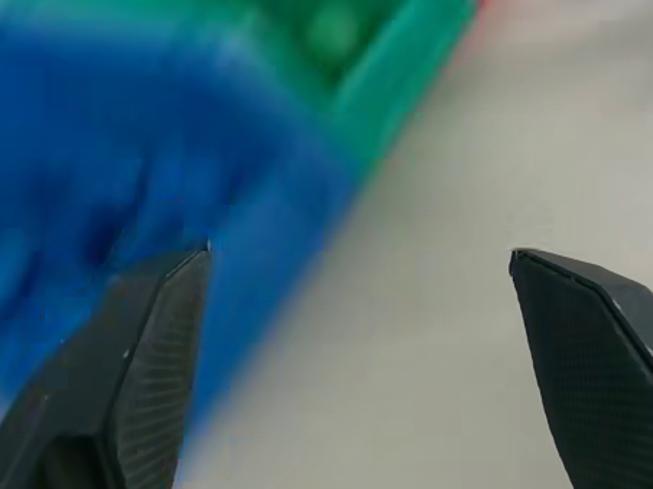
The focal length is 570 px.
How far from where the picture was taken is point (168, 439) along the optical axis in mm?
73

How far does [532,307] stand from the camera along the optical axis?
96 millimetres

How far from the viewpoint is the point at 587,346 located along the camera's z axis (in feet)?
0.247

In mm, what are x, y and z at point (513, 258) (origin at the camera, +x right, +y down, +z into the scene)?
(34, 3, 104)

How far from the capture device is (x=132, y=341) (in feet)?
0.213

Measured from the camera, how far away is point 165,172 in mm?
210

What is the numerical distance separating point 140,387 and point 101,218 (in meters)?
0.176

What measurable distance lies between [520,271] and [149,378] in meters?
0.065

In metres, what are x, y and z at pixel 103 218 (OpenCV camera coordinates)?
(-0.089, -0.010, 0.225)

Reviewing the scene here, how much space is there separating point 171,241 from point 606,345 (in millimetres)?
170

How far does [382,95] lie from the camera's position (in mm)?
218

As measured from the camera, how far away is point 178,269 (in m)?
0.080

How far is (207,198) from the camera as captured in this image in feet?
0.664

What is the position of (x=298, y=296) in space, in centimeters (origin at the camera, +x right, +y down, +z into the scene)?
(-1.0, 1.9, 20.6)

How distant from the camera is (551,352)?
8.8cm

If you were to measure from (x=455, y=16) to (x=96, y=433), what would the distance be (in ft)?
0.778

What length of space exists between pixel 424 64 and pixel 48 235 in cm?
16.8
